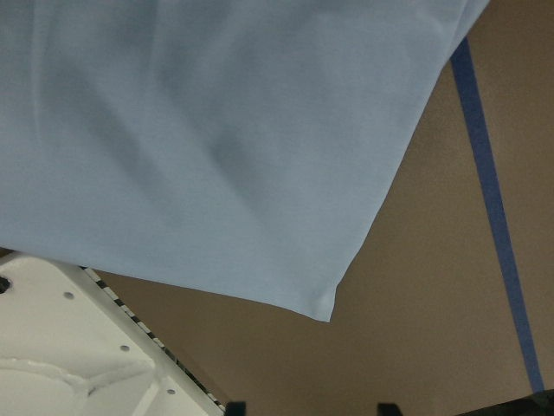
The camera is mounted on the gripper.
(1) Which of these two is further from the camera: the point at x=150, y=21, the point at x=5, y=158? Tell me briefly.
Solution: The point at x=5, y=158.
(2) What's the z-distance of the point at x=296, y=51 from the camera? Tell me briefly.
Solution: 20.2 cm or so.
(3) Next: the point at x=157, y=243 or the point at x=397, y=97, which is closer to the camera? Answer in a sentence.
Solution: The point at x=397, y=97 sits closer.
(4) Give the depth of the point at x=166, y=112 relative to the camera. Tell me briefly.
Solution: 21.7 cm or so.
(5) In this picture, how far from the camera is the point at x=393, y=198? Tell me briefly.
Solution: Maybe 24.9 cm.
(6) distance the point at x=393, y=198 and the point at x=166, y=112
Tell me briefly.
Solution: Somewhere around 14.3 cm.
